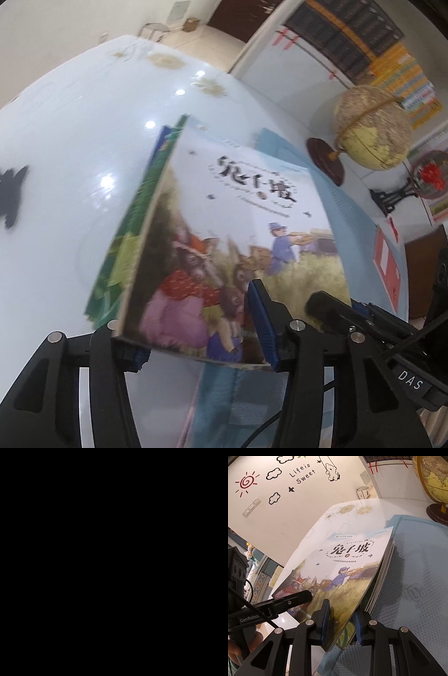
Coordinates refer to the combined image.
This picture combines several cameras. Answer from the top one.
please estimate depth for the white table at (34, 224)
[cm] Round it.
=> Maybe 14 centimeters.
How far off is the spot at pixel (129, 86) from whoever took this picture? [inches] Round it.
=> Close to 10 inches.
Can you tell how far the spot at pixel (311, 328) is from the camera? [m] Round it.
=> Roughly 0.07 meters.
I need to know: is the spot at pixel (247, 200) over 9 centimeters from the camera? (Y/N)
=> Y.
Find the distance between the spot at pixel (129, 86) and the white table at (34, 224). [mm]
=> 254 millimeters
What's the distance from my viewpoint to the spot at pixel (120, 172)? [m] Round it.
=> Estimated at 0.21 meters.
